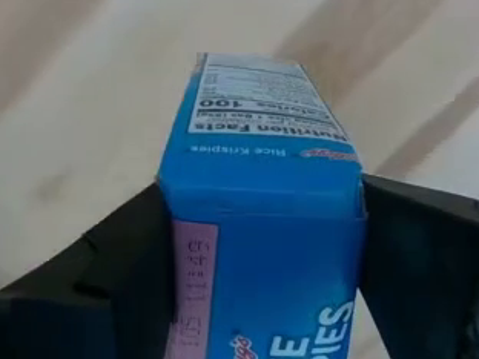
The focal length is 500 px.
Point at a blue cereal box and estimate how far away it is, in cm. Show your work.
Position in the image: (261, 171)
Edges: (174, 218), (364, 218)
Size in pixels = 364 - 174 = 190 px
True size: about 3.4 cm
Depth = focal length * true size / size in pixels = 500 * 3.4 / 190 = 8.9 cm
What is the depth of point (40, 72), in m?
0.283
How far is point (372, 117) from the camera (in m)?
0.285
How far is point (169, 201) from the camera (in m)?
0.089
